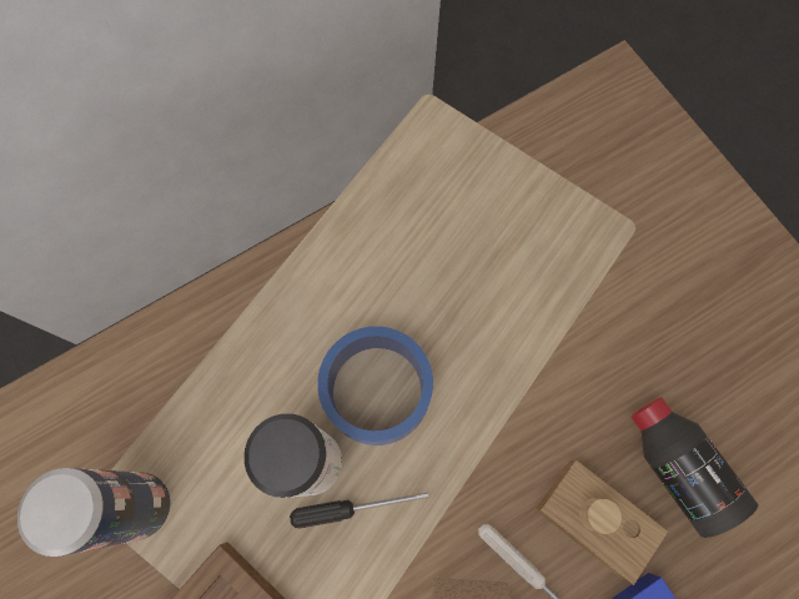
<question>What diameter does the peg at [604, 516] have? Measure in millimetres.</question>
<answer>25</answer>
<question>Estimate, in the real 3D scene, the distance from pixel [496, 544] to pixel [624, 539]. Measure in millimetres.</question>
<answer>100</answer>
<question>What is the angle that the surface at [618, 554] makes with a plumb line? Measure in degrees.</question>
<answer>90</answer>
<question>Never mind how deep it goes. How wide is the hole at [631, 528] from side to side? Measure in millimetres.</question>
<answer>14</answer>
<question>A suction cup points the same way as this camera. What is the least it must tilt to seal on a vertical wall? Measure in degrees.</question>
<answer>74</answer>
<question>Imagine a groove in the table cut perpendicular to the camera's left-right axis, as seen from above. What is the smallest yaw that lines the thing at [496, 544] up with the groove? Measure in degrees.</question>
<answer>48</answer>
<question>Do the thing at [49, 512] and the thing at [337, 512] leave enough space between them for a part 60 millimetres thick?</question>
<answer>yes</answer>
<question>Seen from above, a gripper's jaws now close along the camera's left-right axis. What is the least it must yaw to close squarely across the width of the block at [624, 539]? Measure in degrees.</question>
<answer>52</answer>
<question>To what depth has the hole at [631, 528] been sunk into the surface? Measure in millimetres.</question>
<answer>4</answer>
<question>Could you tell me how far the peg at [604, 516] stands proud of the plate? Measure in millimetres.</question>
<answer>25</answer>
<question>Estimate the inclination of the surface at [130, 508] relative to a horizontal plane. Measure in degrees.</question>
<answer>90</answer>
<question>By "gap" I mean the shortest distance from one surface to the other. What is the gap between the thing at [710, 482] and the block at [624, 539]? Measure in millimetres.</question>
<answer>19</answer>
